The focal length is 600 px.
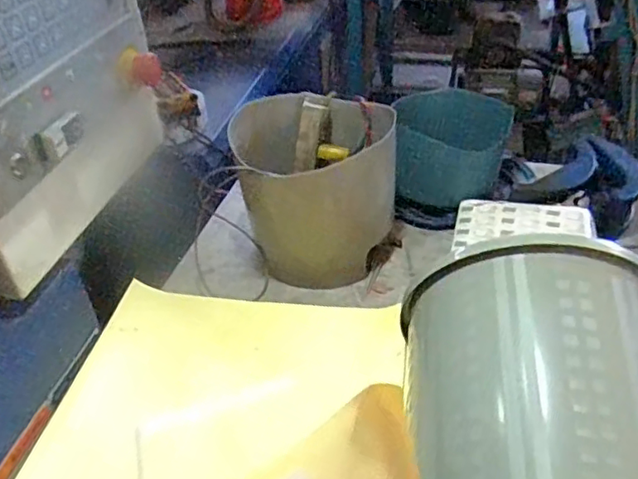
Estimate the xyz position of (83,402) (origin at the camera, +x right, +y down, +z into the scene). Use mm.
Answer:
(-273, 189, 692)

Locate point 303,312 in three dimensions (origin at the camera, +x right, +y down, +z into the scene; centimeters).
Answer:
(-2.1, 10.0, 81.4)

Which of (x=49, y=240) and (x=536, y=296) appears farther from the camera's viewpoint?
(x=49, y=240)

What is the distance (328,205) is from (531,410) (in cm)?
42.4

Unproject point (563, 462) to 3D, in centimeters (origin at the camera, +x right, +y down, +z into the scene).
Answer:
(15.2, 13.9, 37.2)

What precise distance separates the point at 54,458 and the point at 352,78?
5.596 feet

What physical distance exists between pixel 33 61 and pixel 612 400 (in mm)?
589

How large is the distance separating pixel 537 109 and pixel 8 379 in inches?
70.65

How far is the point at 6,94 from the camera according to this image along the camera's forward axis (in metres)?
0.554

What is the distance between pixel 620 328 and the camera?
0.433m

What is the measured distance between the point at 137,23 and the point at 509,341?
0.592 metres

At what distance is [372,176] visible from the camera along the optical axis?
78.6cm

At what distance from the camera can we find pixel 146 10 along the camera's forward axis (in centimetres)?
208.7

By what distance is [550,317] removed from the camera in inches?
17.32

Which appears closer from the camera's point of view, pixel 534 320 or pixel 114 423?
pixel 534 320

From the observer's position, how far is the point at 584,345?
0.422 metres

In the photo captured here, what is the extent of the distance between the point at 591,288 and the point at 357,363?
366 mm

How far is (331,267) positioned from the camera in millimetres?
815

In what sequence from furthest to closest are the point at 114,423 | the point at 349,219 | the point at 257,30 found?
the point at 257,30 > the point at 349,219 > the point at 114,423

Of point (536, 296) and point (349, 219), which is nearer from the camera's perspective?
point (536, 296)

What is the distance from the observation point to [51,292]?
2.128 feet

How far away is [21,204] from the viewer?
0.594 meters

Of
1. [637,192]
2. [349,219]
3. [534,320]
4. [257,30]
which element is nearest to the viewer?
[534,320]
